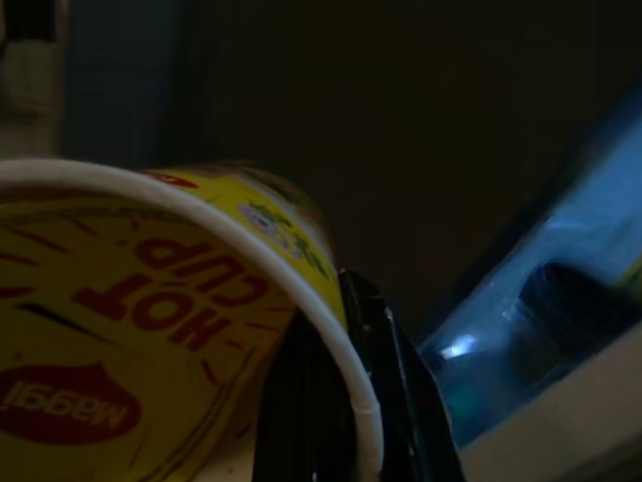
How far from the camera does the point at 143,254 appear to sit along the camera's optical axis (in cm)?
8.3

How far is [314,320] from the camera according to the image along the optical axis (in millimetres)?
62

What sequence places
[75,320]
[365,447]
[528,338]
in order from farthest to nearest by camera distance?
[528,338]
[75,320]
[365,447]

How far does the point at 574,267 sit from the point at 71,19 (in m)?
0.906

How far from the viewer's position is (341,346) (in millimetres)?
61

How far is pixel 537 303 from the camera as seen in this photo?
0.891 m

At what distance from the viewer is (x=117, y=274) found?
0.087 meters

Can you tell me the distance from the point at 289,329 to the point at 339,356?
0.051 ft

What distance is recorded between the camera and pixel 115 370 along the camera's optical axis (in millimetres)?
103

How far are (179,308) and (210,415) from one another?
30 millimetres

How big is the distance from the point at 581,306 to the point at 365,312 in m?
0.968

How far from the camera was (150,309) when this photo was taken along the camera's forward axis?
9.8 cm

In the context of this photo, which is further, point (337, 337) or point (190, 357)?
point (190, 357)

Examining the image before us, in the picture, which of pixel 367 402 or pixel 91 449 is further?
pixel 91 449

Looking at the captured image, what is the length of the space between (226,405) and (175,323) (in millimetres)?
25

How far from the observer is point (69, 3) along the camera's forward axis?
52.4cm

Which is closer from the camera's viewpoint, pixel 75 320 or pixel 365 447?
pixel 365 447

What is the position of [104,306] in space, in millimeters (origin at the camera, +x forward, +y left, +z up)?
(93, 45, -14)

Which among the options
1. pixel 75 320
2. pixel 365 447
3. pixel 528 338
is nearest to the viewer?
pixel 365 447

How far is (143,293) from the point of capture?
95 millimetres

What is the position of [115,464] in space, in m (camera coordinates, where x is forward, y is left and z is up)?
(0.108, 0.050, -0.055)

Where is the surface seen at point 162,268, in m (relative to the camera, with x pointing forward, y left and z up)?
(0.089, 0.031, -0.005)

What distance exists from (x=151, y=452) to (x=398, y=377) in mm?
75
